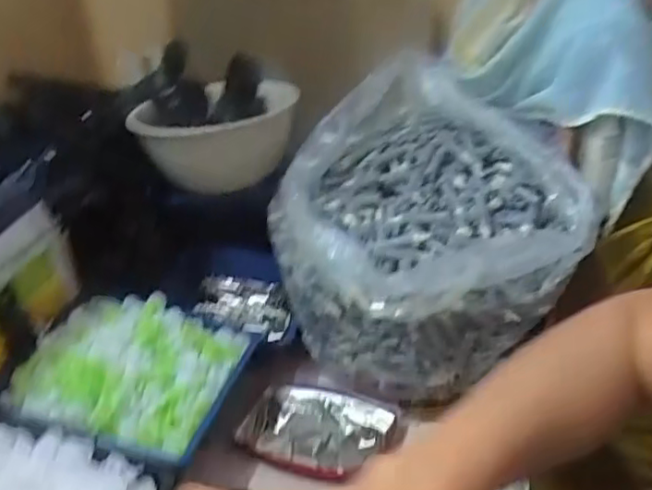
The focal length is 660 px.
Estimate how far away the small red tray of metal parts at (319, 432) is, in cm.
52.5
